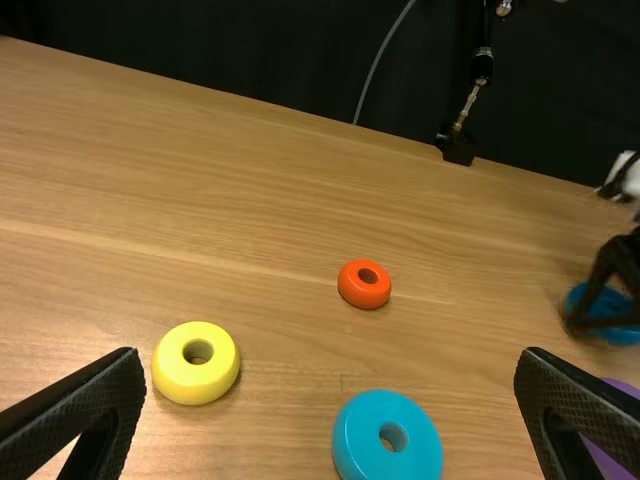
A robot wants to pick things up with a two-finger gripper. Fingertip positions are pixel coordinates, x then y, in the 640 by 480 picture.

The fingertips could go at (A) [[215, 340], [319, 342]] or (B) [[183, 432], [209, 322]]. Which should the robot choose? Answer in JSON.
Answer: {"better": "B", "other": "finger_hits_object"}

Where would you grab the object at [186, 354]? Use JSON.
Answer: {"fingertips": [[132, 369], [255, 372]]}

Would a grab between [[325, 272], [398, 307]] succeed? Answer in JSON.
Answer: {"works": true}

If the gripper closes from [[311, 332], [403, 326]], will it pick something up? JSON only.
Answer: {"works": false, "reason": "misses"}

